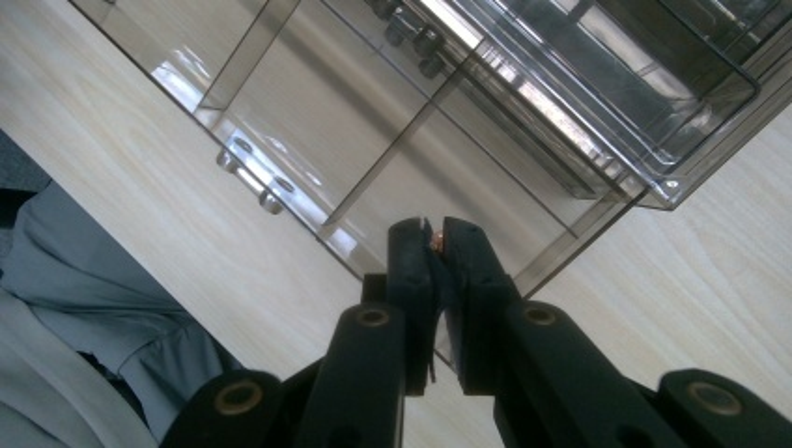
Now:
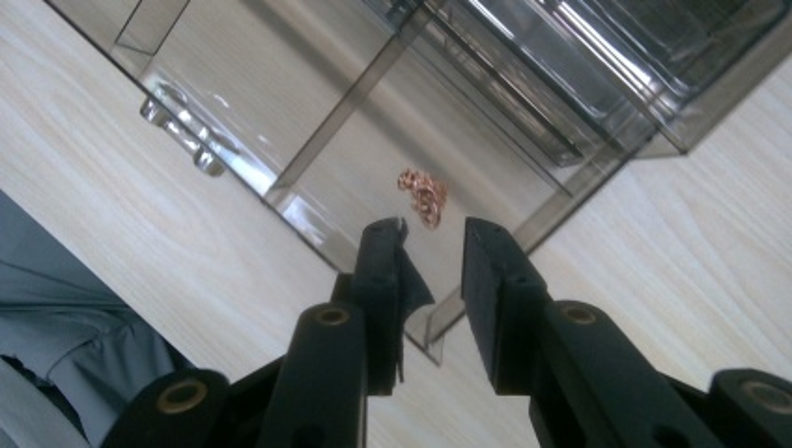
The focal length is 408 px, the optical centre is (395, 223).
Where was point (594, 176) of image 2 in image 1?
[597, 221]
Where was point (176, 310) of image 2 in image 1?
[230, 318]
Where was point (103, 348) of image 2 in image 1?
[163, 348]
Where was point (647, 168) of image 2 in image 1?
hidden
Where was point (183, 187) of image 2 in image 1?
[238, 211]
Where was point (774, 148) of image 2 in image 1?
[780, 182]
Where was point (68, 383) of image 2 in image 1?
[135, 378]
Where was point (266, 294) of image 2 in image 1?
[308, 306]
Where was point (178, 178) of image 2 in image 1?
[234, 202]
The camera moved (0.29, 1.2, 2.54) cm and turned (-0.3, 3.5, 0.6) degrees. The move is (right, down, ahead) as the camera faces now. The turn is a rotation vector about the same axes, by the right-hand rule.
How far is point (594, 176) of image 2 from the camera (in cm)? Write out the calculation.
Same point in image 1: (597, 221)
Lens distortion: small
Without the rotation = (597, 221) rotated by (0.3, -3.5, -0.6) degrees = (567, 217)
Shift in y = 217 - 176 = 41 px
Pixels from centre = 217 - 223 = -6 px
Depth = (focal length × move down - pixels from centre × move ahead) / shift = (408 × 1.2 - (-6) × 2.54) / 41 = (489.6 - (-15.24)) / 41 = 504.84 / 41 = 12.3 cm
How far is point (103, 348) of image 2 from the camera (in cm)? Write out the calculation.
Same point in image 1: (163, 348)
Lens distortion: small
Without the rotation = (163, 348) rotated by (0.3, -3.5, -0.6) degrees = (131, 353)
Shift in x = 131 - 103 = 28 px
Pixels from centre = 131 - 395 = -264 px
Depth = (focal length × move right - pixels from centre × move ahead) / shift = (408 × 0.29 - (-264) × 2.54) / 28 = (118.32 - (-670.56)) / 28 = 788.88 / 28 = 28.2 cm
